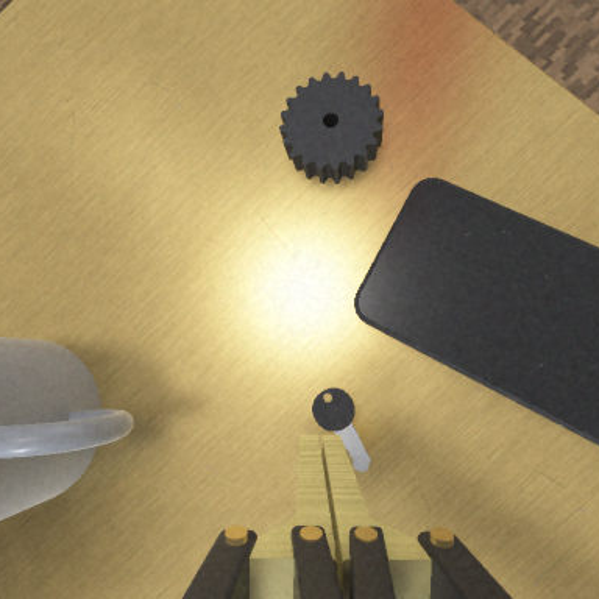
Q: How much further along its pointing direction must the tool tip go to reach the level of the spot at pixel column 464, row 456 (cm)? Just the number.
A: 4.7
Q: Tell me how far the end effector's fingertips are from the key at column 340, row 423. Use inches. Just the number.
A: 2.2
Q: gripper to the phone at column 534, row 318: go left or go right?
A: right
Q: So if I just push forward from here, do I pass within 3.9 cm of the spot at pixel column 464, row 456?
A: no
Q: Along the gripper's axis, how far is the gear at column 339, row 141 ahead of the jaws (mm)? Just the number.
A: 74
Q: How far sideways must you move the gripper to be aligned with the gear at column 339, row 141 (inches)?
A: right by 0.5
